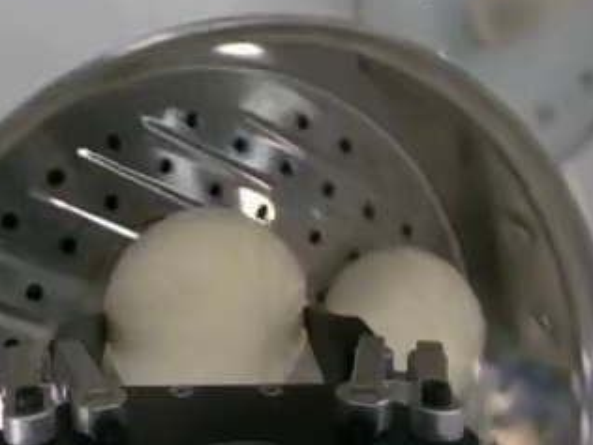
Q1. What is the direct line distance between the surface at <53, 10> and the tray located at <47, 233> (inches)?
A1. 7.8 in.

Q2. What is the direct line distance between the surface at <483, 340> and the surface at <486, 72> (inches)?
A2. 11.4 in.

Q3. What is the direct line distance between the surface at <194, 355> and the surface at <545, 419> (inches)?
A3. 7.0 in.

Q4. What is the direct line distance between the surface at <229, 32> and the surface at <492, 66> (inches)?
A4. 15.2 in.

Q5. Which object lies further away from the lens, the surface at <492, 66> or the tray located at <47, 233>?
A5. The surface at <492, 66>.

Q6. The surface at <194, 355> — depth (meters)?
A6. 0.212 m.

